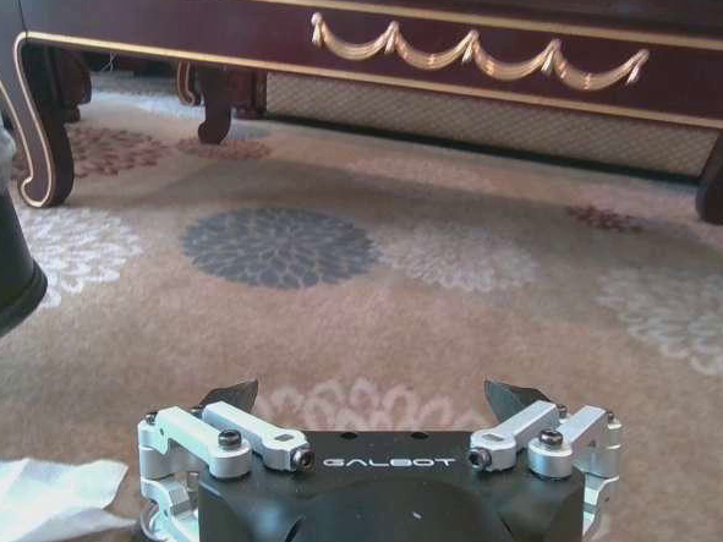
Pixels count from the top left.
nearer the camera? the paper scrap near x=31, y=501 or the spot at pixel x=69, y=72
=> the paper scrap near x=31, y=501
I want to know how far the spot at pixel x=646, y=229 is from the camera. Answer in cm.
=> roughly 124.3 centimeters
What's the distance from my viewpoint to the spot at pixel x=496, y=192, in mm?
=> roughly 1405 millimeters
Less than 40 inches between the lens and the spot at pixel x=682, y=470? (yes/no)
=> yes
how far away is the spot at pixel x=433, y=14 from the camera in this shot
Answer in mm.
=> roughly 662 millimeters
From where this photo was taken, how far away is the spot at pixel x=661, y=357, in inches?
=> roughly 27.6 inches
